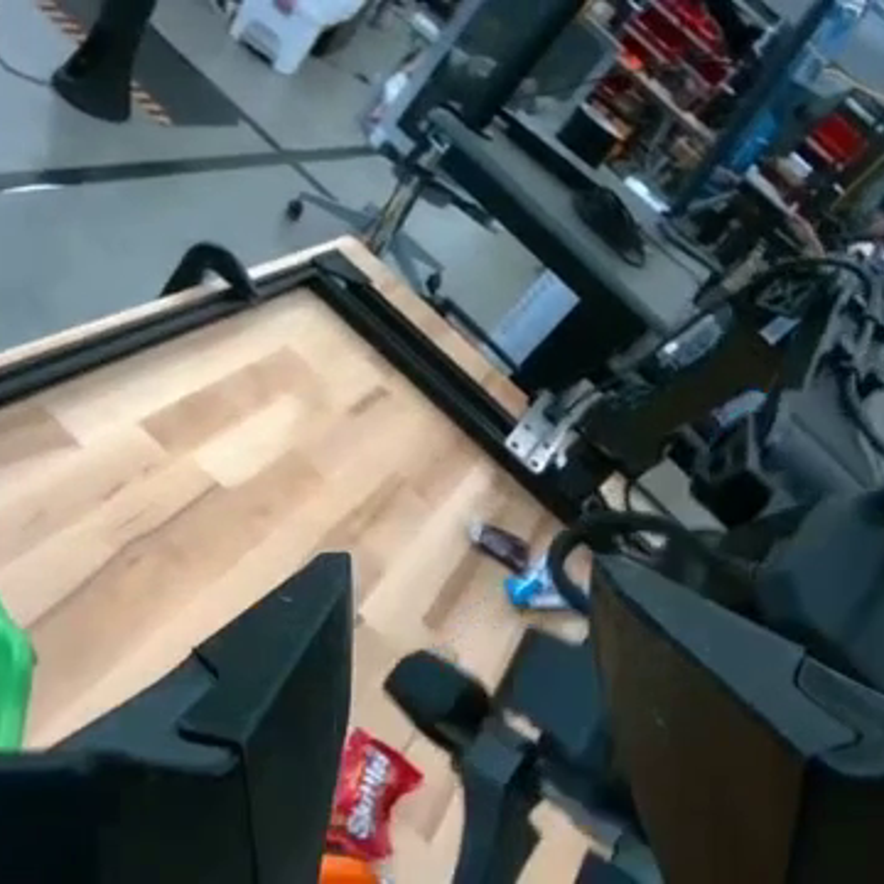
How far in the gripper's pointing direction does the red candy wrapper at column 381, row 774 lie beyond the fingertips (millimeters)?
I'd say 301mm.

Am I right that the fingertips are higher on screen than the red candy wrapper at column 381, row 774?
Yes.

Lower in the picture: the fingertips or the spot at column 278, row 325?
In the picture, the fingertips appear lower than the spot at column 278, row 325.

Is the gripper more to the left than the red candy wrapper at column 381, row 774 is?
No

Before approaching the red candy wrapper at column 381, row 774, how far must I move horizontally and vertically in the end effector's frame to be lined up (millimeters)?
Move the gripper 24mm to the left and 305mm down.

